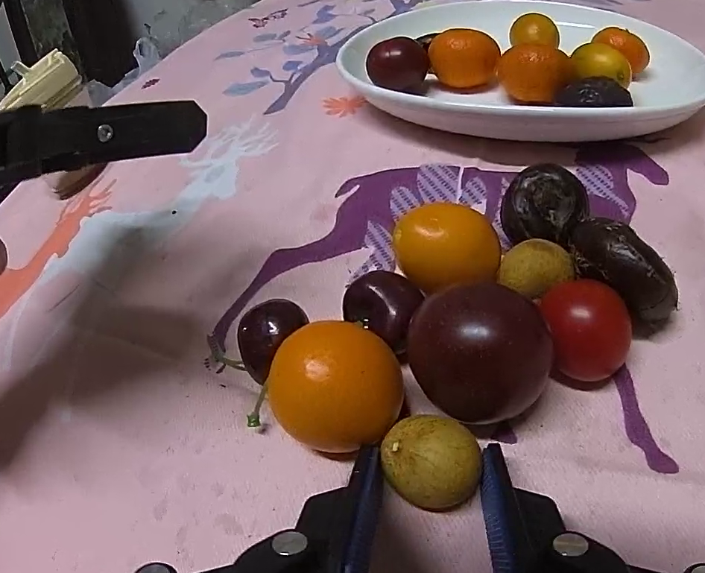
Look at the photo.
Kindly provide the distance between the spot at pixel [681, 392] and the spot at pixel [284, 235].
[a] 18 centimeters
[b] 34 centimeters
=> [a] 18 centimeters
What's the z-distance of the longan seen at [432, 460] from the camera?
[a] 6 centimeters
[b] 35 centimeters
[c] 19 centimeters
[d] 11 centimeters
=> [d] 11 centimeters
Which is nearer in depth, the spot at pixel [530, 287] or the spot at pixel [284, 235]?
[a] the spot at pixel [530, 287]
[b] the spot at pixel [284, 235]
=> [a] the spot at pixel [530, 287]
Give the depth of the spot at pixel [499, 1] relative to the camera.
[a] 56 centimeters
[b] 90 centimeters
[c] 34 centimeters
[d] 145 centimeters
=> [c] 34 centimeters
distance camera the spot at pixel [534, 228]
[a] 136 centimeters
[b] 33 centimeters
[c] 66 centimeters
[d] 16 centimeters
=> [d] 16 centimeters
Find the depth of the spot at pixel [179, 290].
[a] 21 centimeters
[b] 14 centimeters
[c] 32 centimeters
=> [a] 21 centimeters
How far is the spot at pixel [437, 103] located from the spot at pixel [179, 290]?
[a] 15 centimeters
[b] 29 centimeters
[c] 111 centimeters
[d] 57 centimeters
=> [a] 15 centimeters
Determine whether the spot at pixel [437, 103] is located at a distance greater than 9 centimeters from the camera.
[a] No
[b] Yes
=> [b] Yes
